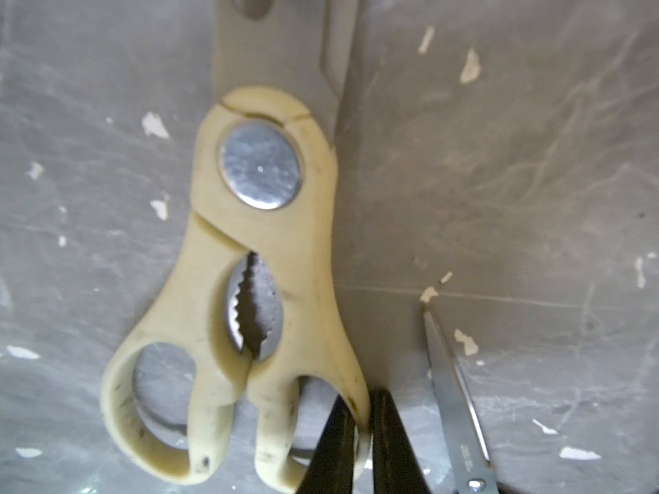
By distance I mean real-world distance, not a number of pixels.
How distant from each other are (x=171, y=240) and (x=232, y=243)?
1.7cm

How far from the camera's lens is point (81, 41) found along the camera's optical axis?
58 mm

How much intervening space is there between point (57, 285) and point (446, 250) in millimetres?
104

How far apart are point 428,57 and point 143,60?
0.055m

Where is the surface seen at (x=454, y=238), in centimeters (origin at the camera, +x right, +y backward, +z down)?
(2.8, -6.0, -0.2)

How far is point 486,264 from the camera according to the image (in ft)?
0.204

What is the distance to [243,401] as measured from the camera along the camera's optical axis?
3.75 inches

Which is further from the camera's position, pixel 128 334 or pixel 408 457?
pixel 128 334

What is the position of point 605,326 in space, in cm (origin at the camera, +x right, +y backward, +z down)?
(7.3, -6.6, 2.0)

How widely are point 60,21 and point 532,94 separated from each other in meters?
0.089

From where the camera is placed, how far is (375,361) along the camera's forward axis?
7.6 cm

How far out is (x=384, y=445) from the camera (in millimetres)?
71

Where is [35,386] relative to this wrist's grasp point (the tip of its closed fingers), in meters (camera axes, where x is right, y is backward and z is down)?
(-0.110, -0.010, -0.007)

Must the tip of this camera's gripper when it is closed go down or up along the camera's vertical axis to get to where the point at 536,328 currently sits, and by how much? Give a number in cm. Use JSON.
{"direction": "up", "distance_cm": 3.1}

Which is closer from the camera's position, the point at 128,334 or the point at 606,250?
the point at 606,250

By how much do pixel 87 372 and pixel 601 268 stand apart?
0.500 ft

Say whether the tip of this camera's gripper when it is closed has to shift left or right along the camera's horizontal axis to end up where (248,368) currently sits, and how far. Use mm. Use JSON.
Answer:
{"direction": "left", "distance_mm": 34}

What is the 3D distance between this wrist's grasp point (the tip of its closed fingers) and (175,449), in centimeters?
6.9

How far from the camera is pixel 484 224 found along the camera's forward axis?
2.29 inches

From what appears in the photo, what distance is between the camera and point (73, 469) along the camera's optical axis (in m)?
0.129

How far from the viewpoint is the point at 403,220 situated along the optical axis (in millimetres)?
60

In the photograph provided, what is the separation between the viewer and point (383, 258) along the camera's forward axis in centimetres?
6.4

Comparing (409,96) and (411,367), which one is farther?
(411,367)

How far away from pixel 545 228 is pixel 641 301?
0.116 feet

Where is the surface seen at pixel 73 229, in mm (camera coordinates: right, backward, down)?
(-62, -74, -4)
